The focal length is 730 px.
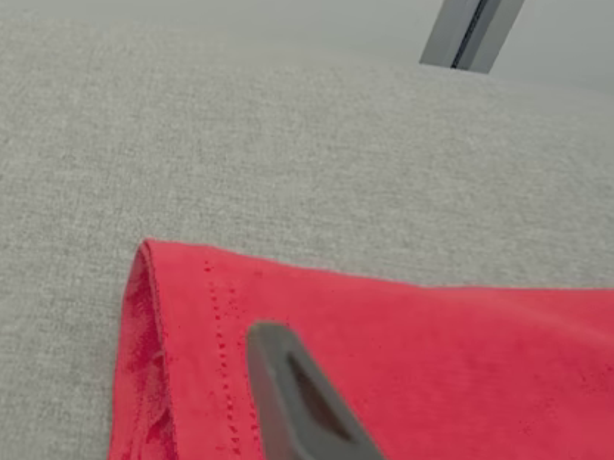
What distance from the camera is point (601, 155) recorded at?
13.17 inches

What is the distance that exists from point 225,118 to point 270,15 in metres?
0.403

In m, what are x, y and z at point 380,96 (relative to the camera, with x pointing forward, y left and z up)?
(0.344, -0.030, 0.059)

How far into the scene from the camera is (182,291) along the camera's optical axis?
0.585 feet

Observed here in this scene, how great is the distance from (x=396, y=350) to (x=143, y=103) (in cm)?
15.5

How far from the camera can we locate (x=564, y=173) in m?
0.312

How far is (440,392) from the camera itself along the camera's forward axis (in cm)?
18.6

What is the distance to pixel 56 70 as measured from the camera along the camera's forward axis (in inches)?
11.87

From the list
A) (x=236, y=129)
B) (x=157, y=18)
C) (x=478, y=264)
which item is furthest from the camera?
(x=157, y=18)

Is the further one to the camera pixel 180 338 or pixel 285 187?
pixel 285 187

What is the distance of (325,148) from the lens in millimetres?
289

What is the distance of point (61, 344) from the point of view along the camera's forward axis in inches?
6.88

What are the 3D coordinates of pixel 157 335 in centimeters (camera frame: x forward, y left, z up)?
(18.0, 3.7, -2.7)

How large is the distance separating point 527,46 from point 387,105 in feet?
1.394

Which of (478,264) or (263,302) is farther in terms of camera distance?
(478,264)

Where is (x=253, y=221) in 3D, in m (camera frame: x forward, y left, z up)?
(0.236, 0.017, 0.003)

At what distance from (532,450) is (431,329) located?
37 millimetres

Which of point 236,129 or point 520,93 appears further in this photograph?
point 520,93

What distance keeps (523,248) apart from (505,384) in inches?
2.92

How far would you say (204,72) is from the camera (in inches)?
12.94

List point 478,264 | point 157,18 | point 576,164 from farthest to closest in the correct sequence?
point 157,18, point 576,164, point 478,264

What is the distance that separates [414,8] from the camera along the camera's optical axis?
67.8cm

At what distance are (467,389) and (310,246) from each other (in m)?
0.066
